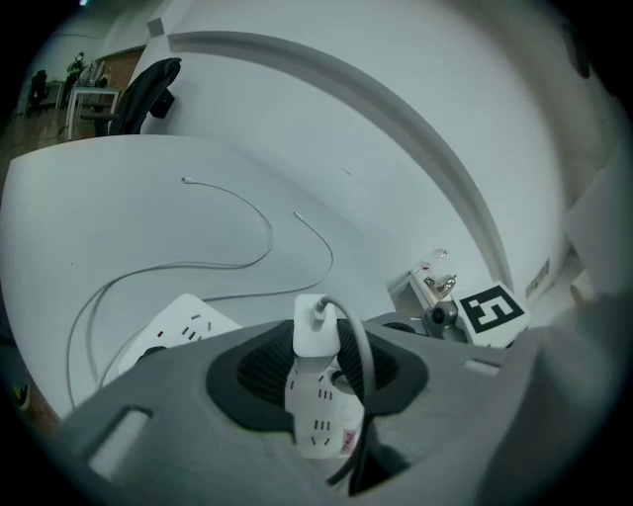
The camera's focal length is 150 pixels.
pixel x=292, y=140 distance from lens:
81.6 cm.
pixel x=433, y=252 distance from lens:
101.3 cm.
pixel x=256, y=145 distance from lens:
84.7 cm.
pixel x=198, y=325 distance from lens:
9.6 cm.
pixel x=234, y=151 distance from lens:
67.0 cm.
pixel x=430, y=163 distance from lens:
74.3 cm.
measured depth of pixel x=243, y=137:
82.7 cm.
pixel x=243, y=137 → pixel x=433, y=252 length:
166.0 cm.
